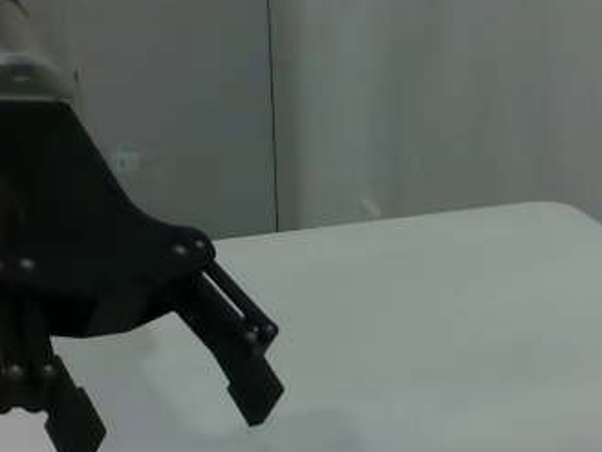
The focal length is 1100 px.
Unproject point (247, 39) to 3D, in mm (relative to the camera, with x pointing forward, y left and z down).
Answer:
(1891, 88, -313)

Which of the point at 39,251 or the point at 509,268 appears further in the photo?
the point at 509,268

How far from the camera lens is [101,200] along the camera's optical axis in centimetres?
39.4

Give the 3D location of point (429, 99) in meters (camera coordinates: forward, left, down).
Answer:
(1.287, -0.148, -0.146)

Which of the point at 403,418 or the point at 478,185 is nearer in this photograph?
the point at 403,418

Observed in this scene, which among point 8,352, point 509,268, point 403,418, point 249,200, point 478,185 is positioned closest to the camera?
point 8,352

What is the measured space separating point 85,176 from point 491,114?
78.5cm

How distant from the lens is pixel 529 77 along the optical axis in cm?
103.9

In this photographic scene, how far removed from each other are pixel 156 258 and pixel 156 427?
9.04 inches

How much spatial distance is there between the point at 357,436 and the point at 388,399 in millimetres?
43

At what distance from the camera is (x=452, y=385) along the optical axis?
0.643 m

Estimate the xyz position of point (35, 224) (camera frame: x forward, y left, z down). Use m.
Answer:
(0.375, 0.088, 0.000)

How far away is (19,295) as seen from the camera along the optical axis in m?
0.363

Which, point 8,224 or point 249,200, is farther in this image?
point 249,200

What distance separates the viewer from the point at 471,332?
0.708m

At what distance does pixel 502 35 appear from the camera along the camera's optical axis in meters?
1.083

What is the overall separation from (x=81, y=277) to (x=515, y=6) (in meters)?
0.765

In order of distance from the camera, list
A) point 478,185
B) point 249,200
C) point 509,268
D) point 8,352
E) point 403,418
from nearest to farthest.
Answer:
1. point 8,352
2. point 403,418
3. point 509,268
4. point 478,185
5. point 249,200

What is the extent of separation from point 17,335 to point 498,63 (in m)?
0.821

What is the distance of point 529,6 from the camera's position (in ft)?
3.352

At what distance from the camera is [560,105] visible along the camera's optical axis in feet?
3.252

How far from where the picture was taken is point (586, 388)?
0.643 metres

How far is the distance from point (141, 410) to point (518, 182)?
1.913ft
